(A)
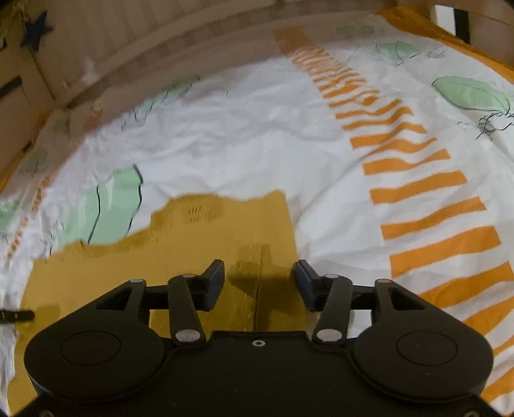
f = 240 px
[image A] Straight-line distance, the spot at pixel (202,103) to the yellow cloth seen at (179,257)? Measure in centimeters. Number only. 34.6
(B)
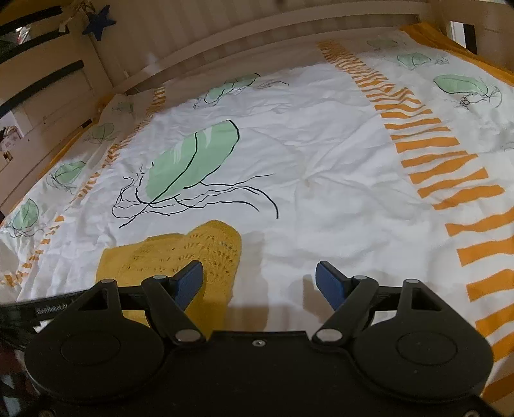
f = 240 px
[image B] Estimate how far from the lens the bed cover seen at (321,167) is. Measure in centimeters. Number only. 28.2
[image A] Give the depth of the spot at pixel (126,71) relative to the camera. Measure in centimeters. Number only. 81.5
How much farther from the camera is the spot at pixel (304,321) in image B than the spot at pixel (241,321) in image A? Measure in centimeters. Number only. 2.0
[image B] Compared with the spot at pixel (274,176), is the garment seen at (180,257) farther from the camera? No.
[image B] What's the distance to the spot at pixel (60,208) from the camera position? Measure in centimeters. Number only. 55.8
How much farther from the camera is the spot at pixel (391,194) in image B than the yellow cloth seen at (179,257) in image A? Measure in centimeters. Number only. 3.2
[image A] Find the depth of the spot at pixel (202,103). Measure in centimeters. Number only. 42.2
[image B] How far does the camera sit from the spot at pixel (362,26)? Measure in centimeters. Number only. 76.6
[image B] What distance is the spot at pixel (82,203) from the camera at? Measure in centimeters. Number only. 50.0
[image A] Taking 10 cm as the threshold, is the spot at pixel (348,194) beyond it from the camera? Yes.
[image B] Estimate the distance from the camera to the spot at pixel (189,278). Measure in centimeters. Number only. 11.6
